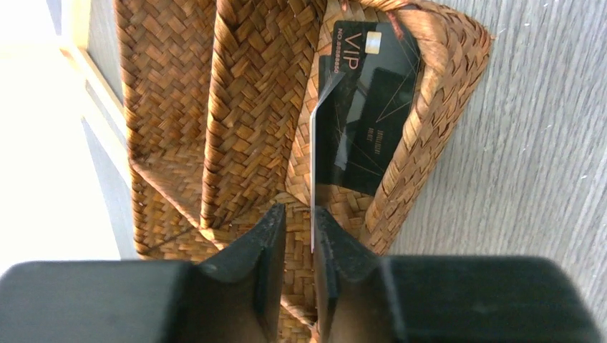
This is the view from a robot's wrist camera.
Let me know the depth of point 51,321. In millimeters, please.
30 millimeters

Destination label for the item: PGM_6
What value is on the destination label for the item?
PGM_6

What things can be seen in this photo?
A brown woven basket with a divider, a black card with printing on it, a thin pale object, dark gripper fingers and a grey surface.

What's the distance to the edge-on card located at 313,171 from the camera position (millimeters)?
224 millimeters

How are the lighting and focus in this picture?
The scene is brightly lit with a washed-out white area on the left, and the image is slightly soft, with the gripper fingers blurred.

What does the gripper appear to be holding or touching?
a thin, pale, edge-on object

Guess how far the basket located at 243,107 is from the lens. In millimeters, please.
170 millimeters

